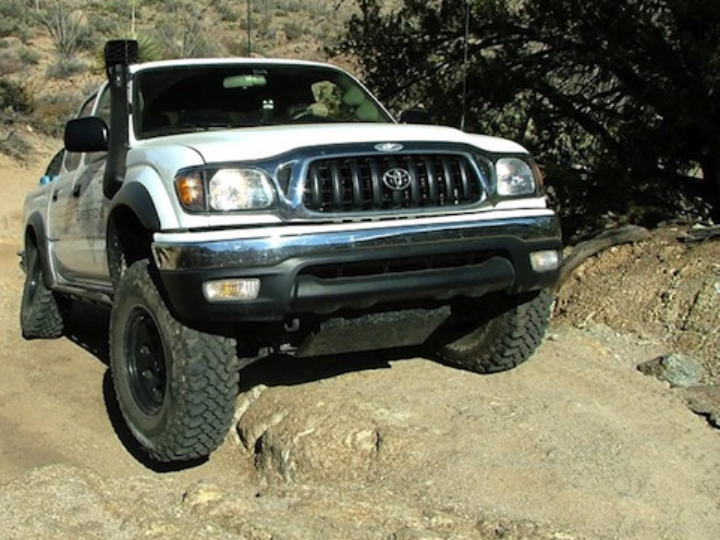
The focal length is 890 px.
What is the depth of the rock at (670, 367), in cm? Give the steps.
Edges: (647, 359), (700, 383)
Real span ≈ 33.8 cm
Span in pixels = sqrt((700 - 647)^2 + (383 - 359)^2) = 58 px
Depth = focal length * real span / span in pixels = 890 * 33.8 / 58 = 518.7 cm
